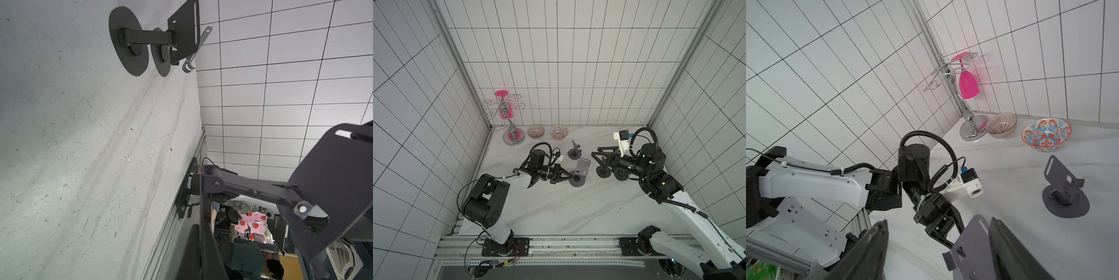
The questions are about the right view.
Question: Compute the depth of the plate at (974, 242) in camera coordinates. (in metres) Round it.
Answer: Close to 0.18 metres.

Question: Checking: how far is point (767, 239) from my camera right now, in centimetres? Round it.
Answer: I'd say 59 centimetres.

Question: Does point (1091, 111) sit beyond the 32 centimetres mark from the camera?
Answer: Yes.

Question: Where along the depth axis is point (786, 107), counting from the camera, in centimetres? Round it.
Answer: It's roughly 56 centimetres from the lens.

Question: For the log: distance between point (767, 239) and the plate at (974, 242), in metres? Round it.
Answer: They're about 0.81 metres apart.

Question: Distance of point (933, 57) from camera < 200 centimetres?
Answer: Yes.

